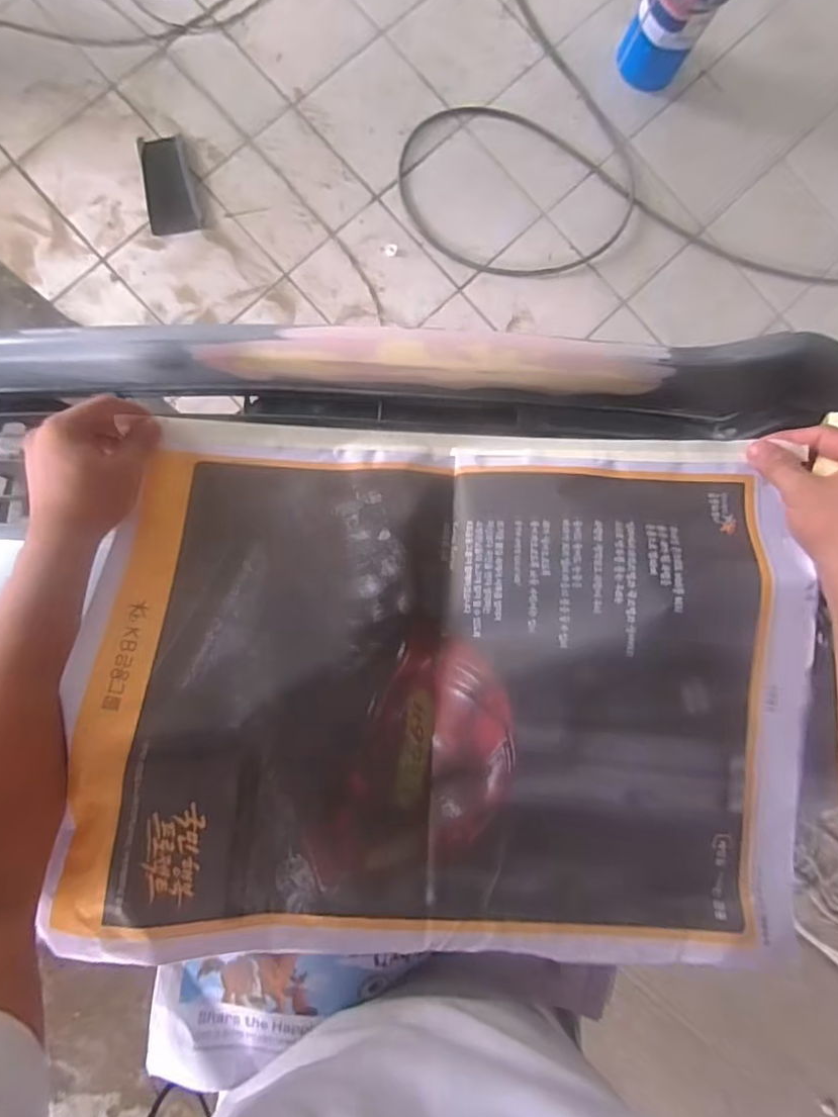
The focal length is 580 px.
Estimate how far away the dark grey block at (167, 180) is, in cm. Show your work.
Opposite edges: (163, 137), (180, 234)
True span ≈ 24.5 cm
Span in the image = sqrt((180 - 163)^2 + (234 - 137)^2) = 98 px
Distance = focal length * true span / span in the image = 580 * 24.5 / 98 = 145.0 cm
